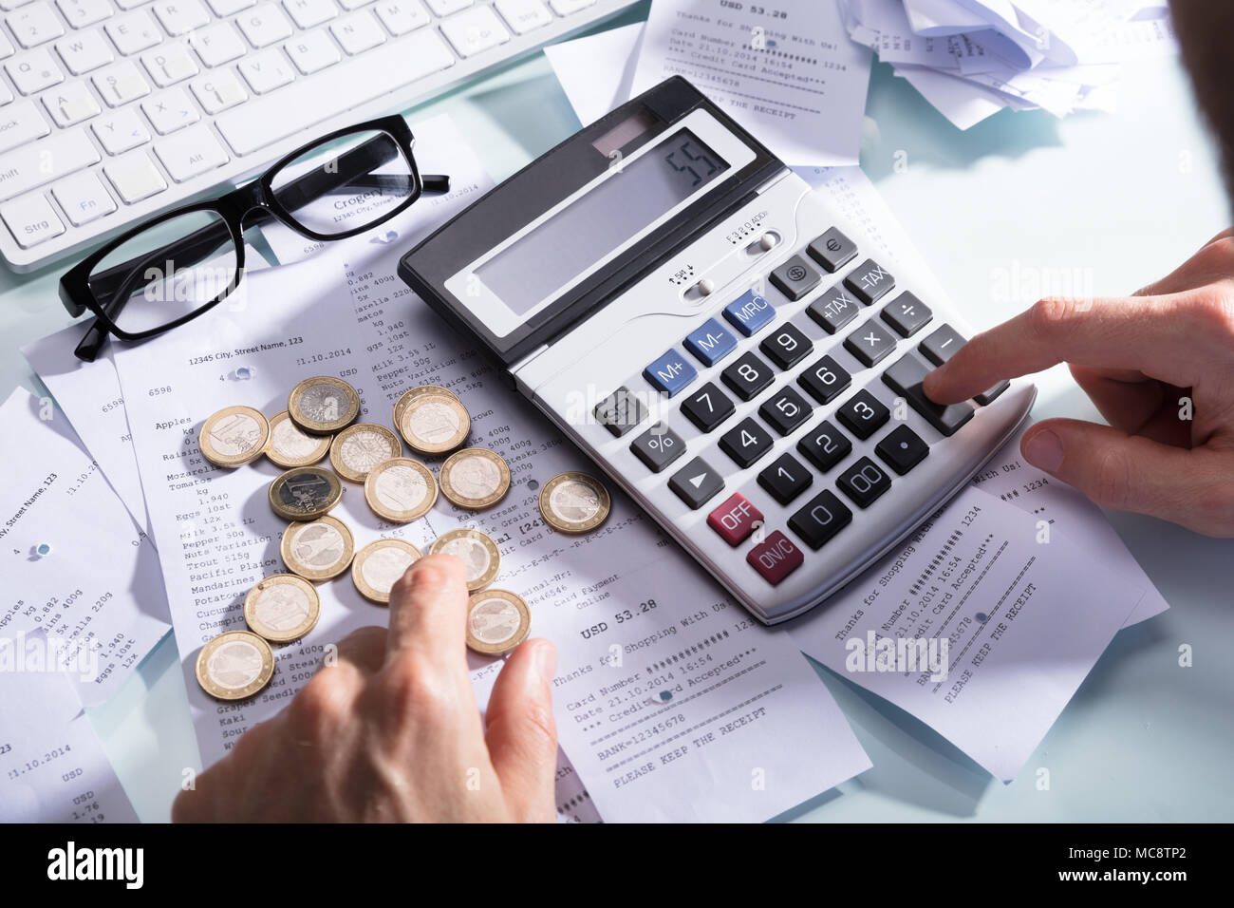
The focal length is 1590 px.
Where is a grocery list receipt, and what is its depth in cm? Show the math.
Location: (584, 595)
Edge pixels: (127, 349), (837, 781)
Span in pixels = √((837 − 127)² + (781 − 349)²) = 831 px
Physical span ≈ 25.1 cm
Distance from the camera = focal length × physical span ÷ span in pixels = 1590 × 25.1 ÷ 831 = 48.0 cm
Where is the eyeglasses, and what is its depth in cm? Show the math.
Location: (216, 227)
Edge pixels: (72, 312), (412, 142)
Span in pixels = √((412 − 72)² + (312 − 142)²) = 380 px
Physical span ≈ 12.9 cm
Distance from the camera = focal length × physical span ÷ span in pixels = 1590 × 12.9 ÷ 380 = 54.0 cm
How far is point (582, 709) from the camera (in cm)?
46.2
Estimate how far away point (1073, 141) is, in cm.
58.9
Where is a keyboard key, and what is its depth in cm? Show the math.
Location: (333, 90)
Edge pixels: (225, 138), (444, 46)
Span in pixels = √((444 − 225)² + (138 − 46)²) = 238 px
Physical span ≈ 8.3 cm
Distance from the camera = focal length × physical span ÷ span in pixels = 1590 × 8.3 ÷ 238 = 55.4 cm
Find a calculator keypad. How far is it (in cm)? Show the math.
Location: (781, 402)
Edge pixels: (685, 501), (918, 298)
Span in pixels = √((918 − 685)² + (501 − 298)²) = 309 px
Physical span ≈ 9.6 cm
Distance from the camera = focal length × physical span ÷ span in pixels = 1590 × 9.6 ÷ 309 = 49.4 cm
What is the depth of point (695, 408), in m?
0.49
